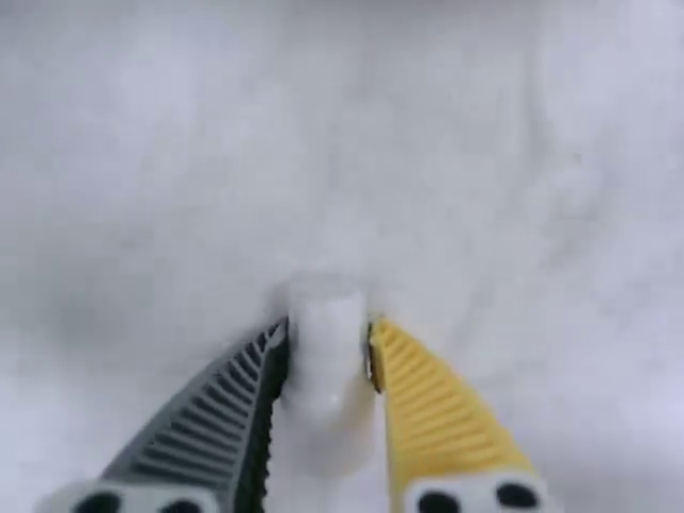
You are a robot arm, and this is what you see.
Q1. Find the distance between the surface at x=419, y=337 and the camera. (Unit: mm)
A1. Estimated at 135mm.

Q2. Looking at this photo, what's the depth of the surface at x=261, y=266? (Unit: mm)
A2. The depth is 126mm.

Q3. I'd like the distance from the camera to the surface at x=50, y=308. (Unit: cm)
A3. Its depth is about 12.5cm.

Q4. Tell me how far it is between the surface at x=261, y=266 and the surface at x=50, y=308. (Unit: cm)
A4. 5.5cm or so.

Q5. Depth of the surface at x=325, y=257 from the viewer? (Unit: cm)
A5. About 12.6cm from the camera.

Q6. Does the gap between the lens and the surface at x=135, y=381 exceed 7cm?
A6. yes

